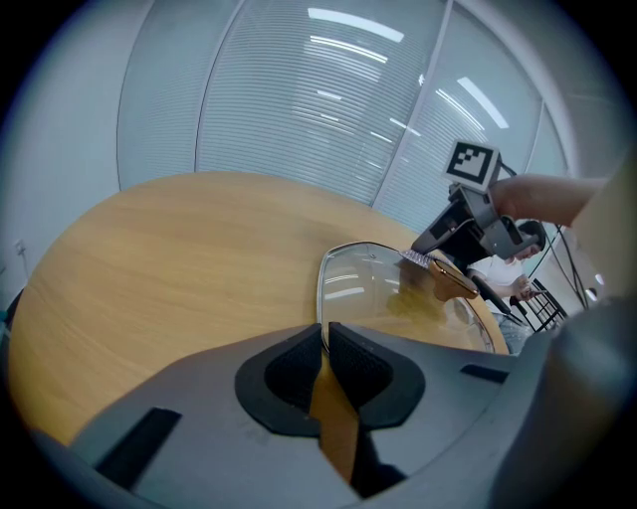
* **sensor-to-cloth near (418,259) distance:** 21.8 cm
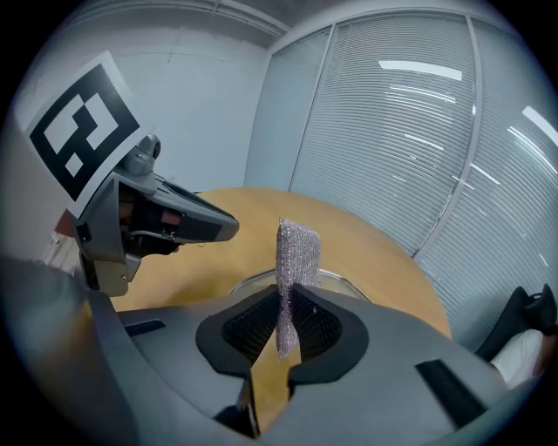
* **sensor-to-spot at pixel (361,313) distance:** 5.6 cm
